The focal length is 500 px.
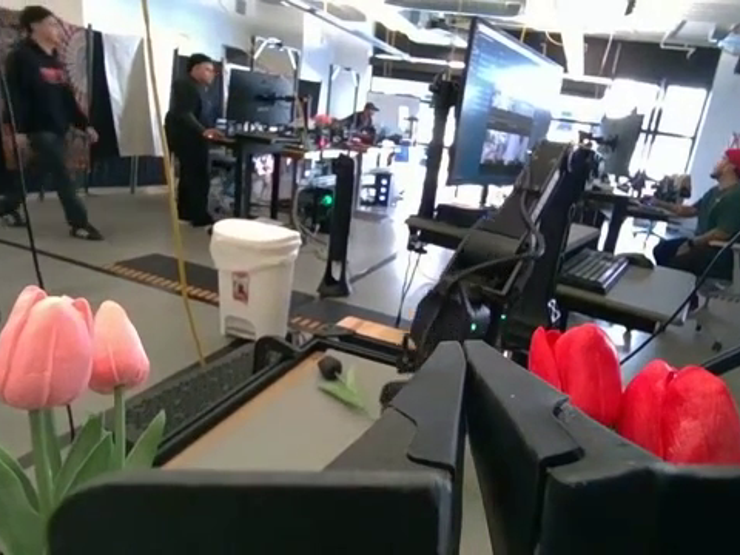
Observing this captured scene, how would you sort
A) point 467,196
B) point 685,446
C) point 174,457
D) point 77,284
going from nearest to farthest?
1. point 685,446
2. point 174,457
3. point 467,196
4. point 77,284

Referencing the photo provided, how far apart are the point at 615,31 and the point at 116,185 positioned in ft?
17.702

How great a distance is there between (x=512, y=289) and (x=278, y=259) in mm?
2199

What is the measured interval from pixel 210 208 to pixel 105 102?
1.732m

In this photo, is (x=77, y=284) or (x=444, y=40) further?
(x=444, y=40)

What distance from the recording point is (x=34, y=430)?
0.708ft

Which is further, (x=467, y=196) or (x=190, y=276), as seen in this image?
(x=190, y=276)

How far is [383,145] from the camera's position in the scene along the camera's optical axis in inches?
209.67

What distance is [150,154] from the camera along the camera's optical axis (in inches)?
224.05

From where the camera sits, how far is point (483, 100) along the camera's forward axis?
135.8cm

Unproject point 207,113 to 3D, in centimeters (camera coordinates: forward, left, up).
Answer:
(435.7, 136.8, 139.0)

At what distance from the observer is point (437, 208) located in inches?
58.94

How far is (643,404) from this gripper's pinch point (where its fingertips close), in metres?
0.117

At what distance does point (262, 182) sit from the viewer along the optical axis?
494.6 centimetres

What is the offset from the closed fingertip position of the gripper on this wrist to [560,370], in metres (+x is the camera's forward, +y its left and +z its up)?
(0.093, -0.059, -0.019)

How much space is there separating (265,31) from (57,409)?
5.816 metres

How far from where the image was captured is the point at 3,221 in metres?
4.287

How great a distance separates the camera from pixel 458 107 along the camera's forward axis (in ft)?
4.232

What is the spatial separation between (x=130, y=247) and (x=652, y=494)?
4.436 metres

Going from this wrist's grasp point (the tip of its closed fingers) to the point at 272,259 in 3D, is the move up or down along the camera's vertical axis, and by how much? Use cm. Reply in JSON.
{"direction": "up", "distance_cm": 11.0}

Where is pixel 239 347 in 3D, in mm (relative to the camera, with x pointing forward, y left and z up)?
(2726, 689, -375)

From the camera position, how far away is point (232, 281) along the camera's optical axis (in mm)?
2705

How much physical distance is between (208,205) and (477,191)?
3582mm

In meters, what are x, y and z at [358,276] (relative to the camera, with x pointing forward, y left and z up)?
(4.027, 0.085, 0.005)

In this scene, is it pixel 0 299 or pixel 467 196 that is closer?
pixel 467 196

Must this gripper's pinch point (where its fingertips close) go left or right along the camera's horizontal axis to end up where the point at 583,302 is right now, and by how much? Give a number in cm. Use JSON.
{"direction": "right", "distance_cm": 51.2}

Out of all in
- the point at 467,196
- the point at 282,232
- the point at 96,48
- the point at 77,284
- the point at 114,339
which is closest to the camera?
the point at 114,339
